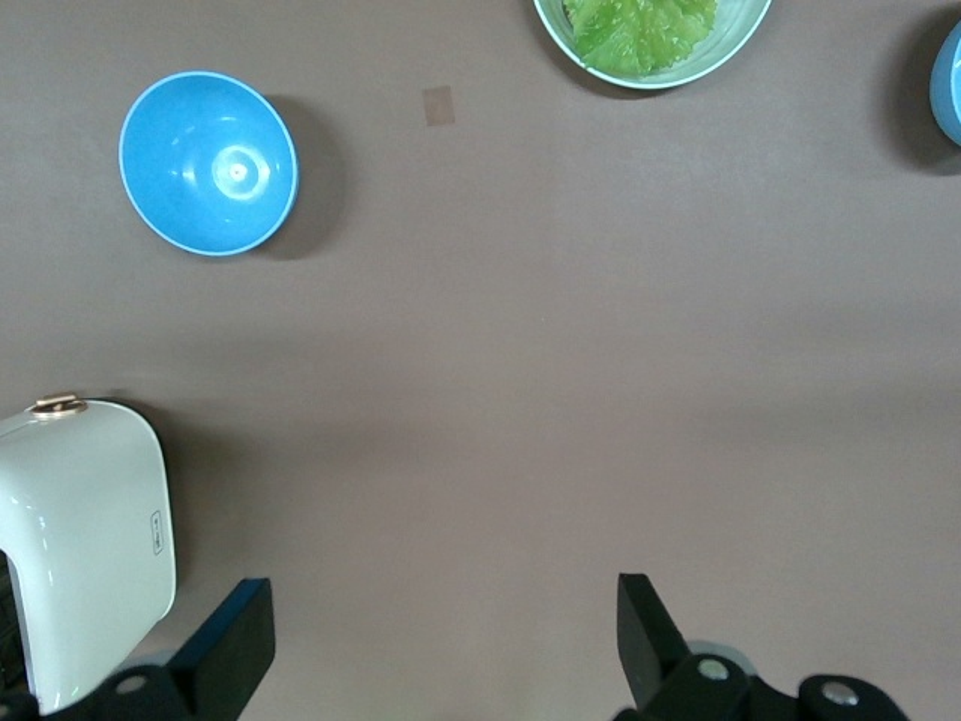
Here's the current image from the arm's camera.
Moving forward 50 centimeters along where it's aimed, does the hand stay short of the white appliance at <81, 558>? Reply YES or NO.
NO
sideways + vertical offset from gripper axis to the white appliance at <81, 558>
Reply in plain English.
The in-plane displacement from the gripper axis to the white appliance at <81, 558> amounts to 294 millimeters to the left and 105 millimeters down.
